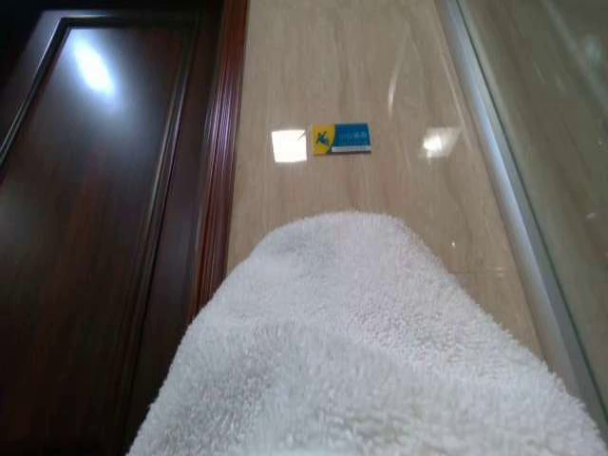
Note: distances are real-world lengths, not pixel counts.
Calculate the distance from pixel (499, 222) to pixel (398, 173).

7.1 inches.

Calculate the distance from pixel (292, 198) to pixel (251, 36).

15.0 inches.

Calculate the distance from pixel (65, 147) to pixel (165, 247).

14.5 inches.

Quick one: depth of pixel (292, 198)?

22.1 inches.

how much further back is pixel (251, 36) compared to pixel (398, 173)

6.9 inches.

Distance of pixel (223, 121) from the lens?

24.5 inches.

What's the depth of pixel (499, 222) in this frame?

20.6 inches.

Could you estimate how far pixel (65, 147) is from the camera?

29.5 inches.

